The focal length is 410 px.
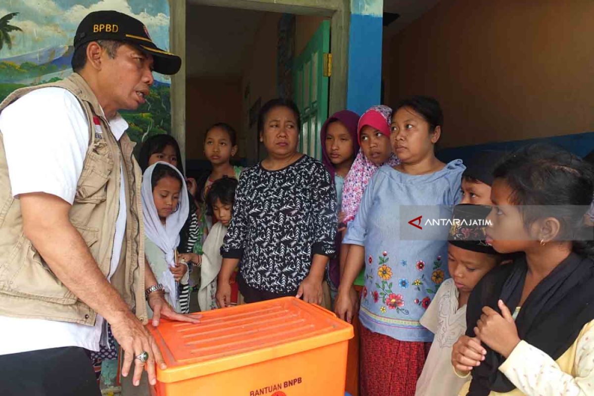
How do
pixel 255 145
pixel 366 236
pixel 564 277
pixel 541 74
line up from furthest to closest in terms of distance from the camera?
pixel 255 145 → pixel 541 74 → pixel 366 236 → pixel 564 277

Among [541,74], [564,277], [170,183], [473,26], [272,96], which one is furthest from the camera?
[272,96]

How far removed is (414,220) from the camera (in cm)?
168

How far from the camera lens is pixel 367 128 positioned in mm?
2059

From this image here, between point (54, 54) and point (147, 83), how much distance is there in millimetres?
1511

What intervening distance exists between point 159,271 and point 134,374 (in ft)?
3.78

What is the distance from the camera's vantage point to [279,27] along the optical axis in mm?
5086

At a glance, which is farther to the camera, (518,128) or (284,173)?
(518,128)

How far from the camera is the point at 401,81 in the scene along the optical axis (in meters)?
6.47

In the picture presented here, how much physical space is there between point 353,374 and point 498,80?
3547mm

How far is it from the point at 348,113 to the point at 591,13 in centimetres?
229

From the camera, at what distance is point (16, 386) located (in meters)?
0.97

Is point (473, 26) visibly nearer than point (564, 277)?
No

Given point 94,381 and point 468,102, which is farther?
point 468,102

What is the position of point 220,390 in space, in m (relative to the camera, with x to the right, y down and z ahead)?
(-0.18, 0.46, 0.99)

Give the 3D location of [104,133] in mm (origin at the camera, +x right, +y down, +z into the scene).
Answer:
(-542, -182, 1169)

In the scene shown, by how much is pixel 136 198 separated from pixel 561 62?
142 inches

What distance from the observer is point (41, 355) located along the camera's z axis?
38.9 inches

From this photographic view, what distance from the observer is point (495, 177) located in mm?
1101

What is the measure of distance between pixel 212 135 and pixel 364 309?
156 centimetres

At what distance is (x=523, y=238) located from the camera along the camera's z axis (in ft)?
3.34

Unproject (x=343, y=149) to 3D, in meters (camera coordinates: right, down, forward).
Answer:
(0.25, -0.26, 2.21)

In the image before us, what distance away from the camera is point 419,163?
1.71 m
